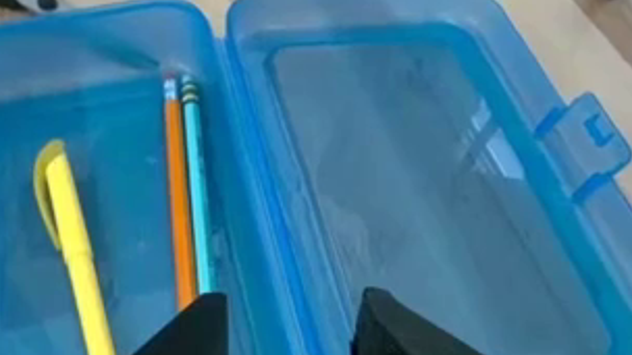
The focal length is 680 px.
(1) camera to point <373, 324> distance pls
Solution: 9.2 cm
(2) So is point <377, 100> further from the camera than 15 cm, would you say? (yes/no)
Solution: Yes
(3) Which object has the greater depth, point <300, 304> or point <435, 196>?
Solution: Point <435, 196>
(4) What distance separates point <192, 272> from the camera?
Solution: 26.5 cm
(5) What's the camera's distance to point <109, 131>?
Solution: 31.0 cm
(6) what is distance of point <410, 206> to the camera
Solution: 29.4 cm
